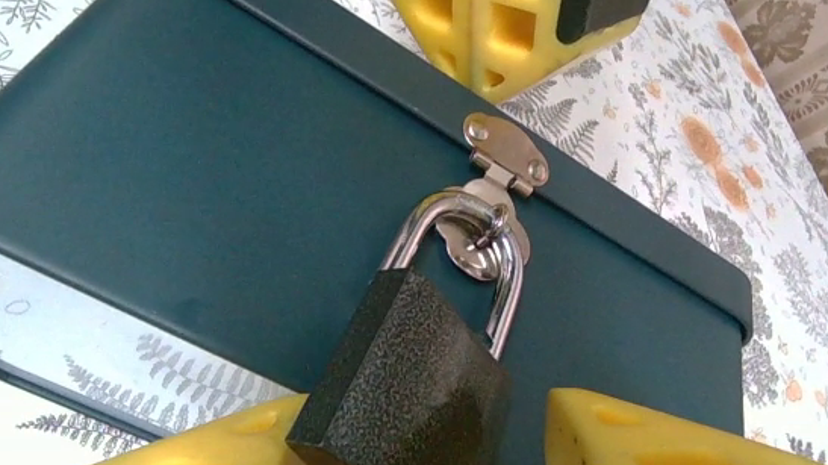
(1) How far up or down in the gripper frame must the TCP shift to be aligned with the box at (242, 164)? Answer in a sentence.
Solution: The TCP, moving up or down in the tool frame to center on the box at (242, 164), needs to go 3.4 centimetres up.
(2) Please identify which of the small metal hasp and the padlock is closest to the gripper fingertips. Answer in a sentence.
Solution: Between the padlock and the small metal hasp, the end-of-arm tool is nearest to the padlock.
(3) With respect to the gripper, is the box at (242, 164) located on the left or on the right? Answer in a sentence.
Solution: The box is positioned to the gripper's left.
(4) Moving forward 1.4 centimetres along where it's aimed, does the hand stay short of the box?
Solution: Yes
